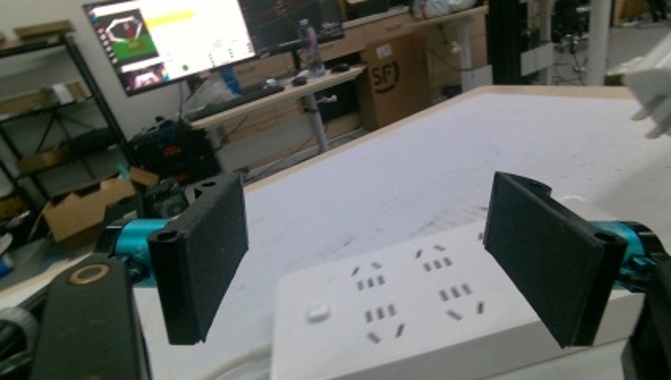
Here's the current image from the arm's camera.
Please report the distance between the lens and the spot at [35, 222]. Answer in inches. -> The depth is 93.1 inches.
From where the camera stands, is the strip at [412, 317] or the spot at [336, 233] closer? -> The closer one is the strip at [412, 317].
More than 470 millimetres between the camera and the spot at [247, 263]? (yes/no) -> no
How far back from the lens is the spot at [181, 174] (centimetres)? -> Its depth is about 260.6 centimetres.
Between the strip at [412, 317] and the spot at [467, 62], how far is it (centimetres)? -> They're about 231.1 centimetres apart.
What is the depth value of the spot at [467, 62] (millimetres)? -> About 2166 millimetres from the camera.
